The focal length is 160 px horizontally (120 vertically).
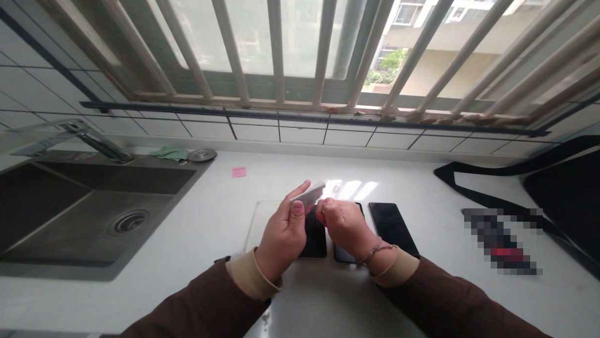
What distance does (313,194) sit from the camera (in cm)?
28.3

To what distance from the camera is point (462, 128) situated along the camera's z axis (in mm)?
457

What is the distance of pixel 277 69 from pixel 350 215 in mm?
454

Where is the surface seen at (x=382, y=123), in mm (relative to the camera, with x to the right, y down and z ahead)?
(247, -182, 461)

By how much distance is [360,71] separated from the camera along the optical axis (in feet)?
1.193

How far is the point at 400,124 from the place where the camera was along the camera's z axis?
0.461 m

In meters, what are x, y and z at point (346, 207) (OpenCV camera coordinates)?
(0.076, 0.085, 0.258)

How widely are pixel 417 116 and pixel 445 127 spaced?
0.118 metres

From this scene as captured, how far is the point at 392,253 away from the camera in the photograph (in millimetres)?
231

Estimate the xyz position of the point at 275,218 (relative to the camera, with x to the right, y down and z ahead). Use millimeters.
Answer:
(-38, 102, 251)

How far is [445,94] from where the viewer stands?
0.689m

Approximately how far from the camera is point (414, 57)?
1.096 ft

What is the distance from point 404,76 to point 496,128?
377 mm

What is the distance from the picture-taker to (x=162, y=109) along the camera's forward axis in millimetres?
471

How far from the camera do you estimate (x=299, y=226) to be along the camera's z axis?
239 millimetres
